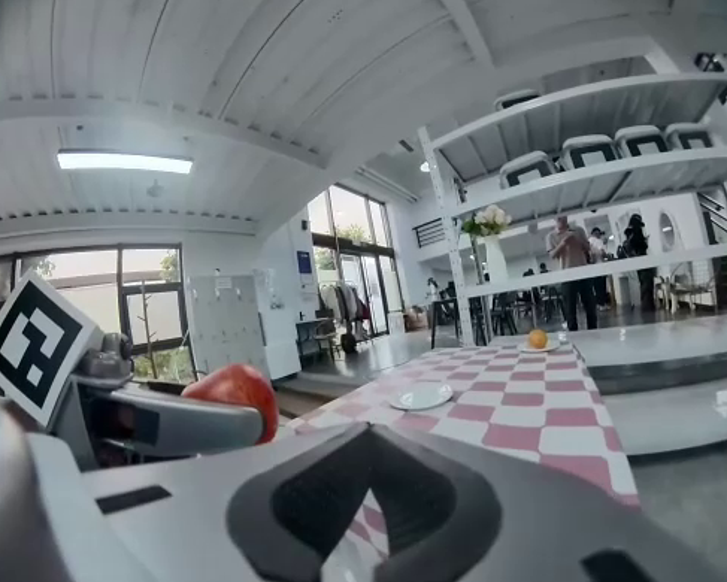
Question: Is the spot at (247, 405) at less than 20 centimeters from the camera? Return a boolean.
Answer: true

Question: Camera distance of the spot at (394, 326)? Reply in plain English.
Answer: The distance from the camera to the spot at (394, 326) comes out to 578 centimeters.

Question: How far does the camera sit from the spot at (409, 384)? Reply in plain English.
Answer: Seen from the camera, the spot at (409, 384) lies at a depth of 62 centimeters.

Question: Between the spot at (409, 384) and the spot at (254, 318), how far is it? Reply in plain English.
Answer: Between the spot at (254, 318) and the spot at (409, 384), the distance is 295 centimeters.

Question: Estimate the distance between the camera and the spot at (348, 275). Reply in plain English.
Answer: The photo places the spot at (348, 275) at a depth of 517 centimeters.

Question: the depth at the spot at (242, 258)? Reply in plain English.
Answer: The camera sees the spot at (242, 258) at a depth of 345 centimeters.

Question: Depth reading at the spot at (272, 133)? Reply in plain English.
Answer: Looking through the camera, the spot at (272, 133) is about 199 centimeters away.

